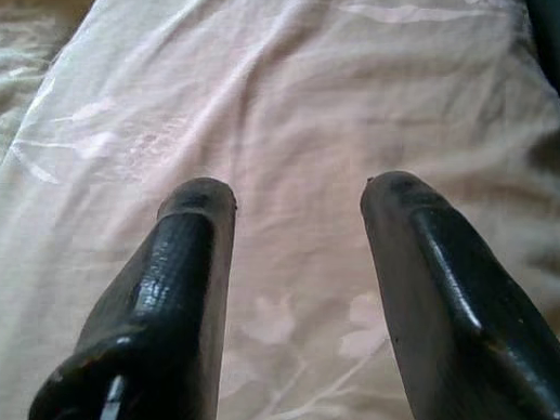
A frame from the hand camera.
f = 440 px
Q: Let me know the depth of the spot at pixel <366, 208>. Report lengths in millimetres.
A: 108
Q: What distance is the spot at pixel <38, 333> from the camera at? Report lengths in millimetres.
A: 224
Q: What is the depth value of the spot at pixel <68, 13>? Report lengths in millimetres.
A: 571
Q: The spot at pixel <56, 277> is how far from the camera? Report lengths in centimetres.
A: 23.8
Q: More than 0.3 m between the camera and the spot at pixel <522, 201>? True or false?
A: false
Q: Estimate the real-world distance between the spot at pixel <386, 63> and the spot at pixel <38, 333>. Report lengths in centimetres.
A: 25.3
